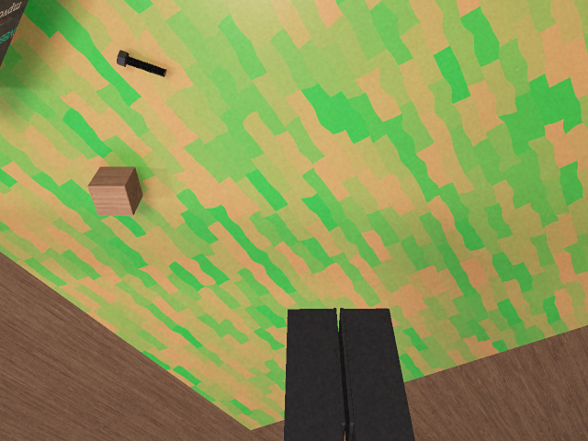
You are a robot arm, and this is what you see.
Operator: Pixel (240,119) and pixel (30,301): which one is nearer to the camera?
Robot: pixel (240,119)
Operator: Pixel (159,79) and pixel (51,302): which one is nearer to the camera?
Robot: pixel (159,79)
Operator: The cube at (116,190) and pixel (401,268): which one is nearer to the camera?
Robot: cube at (116,190)
Operator: The bolt at (139,63) and pixel (32,230): which one is nearer to the camera?
Robot: bolt at (139,63)
Operator: For this image, determine the depth of pixel (261,319). Report lengths in mm. Digits only.
Robot: 480
